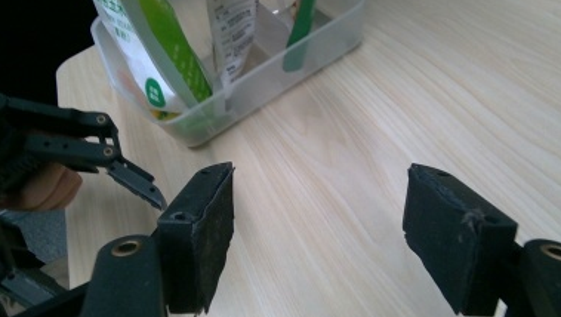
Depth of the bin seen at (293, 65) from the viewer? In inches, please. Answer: 11.7 in
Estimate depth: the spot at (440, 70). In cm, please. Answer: 28.7 cm
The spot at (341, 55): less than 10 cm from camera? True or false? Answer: False
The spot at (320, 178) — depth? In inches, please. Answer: 10.2 in
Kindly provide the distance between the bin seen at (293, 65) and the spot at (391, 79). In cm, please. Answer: 9.2 cm
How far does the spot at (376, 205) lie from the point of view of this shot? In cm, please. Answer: 23.5 cm
